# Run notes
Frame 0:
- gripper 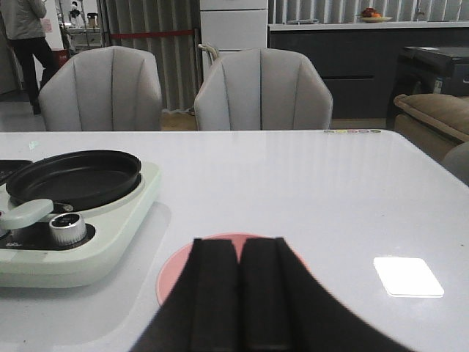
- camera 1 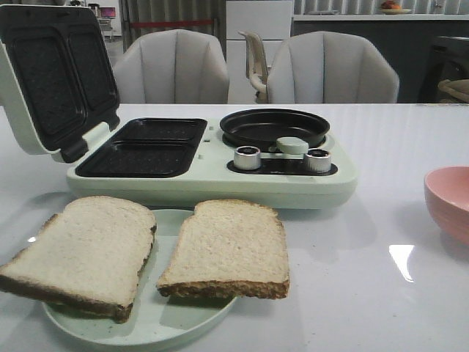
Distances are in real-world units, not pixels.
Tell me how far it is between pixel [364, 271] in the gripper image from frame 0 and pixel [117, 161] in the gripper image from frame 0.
37.6 centimetres

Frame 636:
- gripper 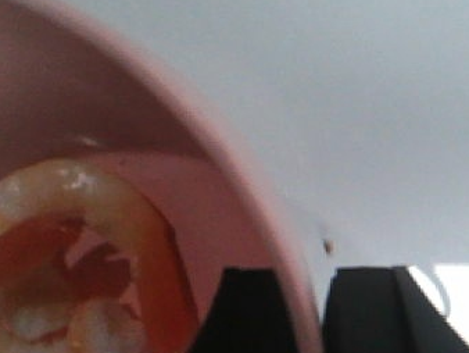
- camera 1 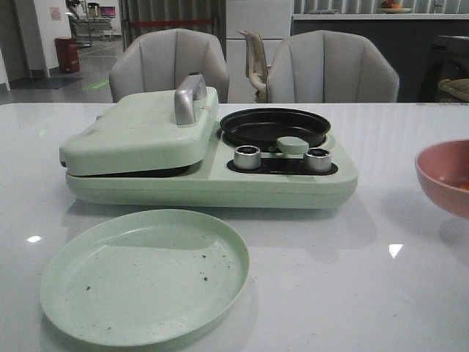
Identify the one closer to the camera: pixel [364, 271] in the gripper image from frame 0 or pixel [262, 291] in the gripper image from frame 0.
It's pixel [262, 291] in the gripper image from frame 0.

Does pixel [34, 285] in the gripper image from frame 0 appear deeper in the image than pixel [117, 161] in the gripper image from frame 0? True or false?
false

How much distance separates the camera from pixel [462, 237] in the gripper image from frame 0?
I'd estimate 46.9 centimetres.

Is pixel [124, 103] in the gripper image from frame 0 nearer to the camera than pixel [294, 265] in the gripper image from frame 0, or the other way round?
Pretty sure it's pixel [294, 265] in the gripper image from frame 0.

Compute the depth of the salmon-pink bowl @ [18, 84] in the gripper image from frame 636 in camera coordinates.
Maybe 15.2 centimetres.

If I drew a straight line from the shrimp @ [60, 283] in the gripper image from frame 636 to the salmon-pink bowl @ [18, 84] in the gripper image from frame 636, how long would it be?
4.8 centimetres or so.

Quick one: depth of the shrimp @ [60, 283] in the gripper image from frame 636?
The shrimp @ [60, 283] in the gripper image from frame 636 sits about 16.8 centimetres away.

